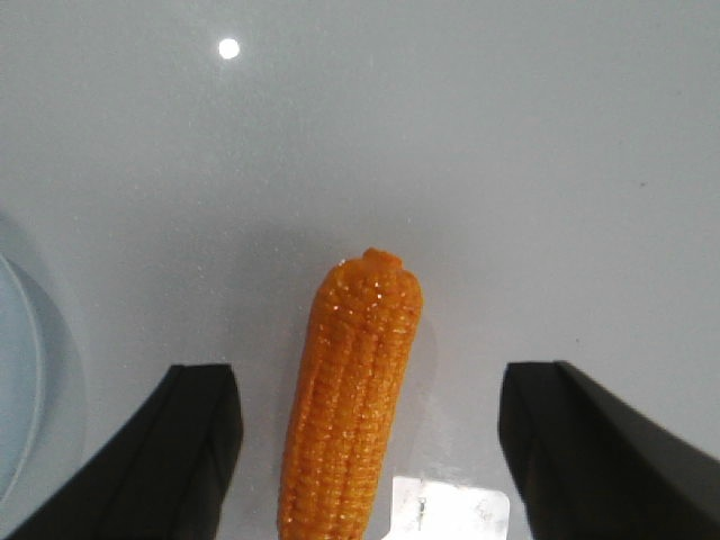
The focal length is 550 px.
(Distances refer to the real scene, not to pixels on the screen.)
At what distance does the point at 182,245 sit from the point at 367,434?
124 mm

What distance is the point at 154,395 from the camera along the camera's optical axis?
100mm

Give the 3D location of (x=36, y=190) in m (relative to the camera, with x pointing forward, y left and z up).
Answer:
(0.266, 0.152, 0.032)

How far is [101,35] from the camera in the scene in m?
0.278

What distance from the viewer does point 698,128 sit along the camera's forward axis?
0.898ft

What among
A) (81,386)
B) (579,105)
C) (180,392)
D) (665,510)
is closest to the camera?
(665,510)

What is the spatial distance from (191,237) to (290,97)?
84 millimetres

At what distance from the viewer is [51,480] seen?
0.813 ft

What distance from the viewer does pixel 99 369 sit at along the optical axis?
0.836 ft

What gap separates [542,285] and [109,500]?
224 mm

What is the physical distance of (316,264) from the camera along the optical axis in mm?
263

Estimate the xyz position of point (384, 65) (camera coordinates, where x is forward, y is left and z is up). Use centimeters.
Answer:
(27.7, -1.4, 9.5)

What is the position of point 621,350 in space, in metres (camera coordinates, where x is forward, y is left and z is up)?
(0.258, -0.123, -0.043)

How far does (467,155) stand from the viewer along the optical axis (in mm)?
271

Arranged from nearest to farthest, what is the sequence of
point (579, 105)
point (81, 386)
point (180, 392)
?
point (180, 392) → point (81, 386) → point (579, 105)

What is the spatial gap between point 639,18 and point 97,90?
27.3 centimetres

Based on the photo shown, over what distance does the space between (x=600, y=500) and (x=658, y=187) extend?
0.763ft

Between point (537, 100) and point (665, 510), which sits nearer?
point (665, 510)

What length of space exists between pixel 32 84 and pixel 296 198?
14.2 cm

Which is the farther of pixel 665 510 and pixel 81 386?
pixel 81 386

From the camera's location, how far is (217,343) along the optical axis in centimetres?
25.7

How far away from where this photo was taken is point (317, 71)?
276 mm

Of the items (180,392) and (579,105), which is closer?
(180,392)
